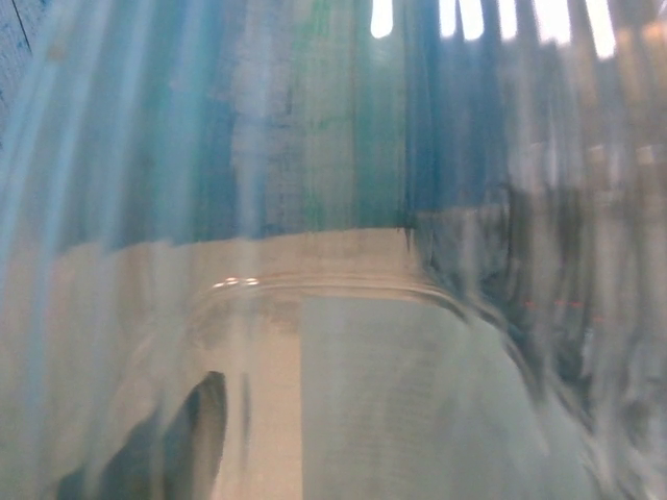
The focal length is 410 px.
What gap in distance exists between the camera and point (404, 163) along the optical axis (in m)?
0.62

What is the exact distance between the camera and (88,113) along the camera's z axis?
55.0 centimetres

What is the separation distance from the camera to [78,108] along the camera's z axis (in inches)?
21.48

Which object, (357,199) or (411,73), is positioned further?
(357,199)

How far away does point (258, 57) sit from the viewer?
54.0 centimetres

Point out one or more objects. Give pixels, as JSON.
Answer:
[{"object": "pale label", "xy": [417, 396]}]

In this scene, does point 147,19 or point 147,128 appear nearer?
point 147,19

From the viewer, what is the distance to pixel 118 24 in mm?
517

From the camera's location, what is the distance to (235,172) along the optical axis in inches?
23.78

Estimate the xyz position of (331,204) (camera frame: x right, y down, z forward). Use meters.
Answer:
(-0.005, -0.072, 0.641)

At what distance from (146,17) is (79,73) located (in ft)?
0.38

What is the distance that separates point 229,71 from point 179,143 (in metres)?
0.12

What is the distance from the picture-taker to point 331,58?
1.815ft

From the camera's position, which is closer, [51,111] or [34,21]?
[34,21]

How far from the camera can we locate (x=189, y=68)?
1.762 ft

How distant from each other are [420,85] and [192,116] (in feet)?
1.07

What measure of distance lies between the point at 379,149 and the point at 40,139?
476mm

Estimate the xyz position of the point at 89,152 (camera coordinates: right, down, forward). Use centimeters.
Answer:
(-34.8, -13.8, 56.9)
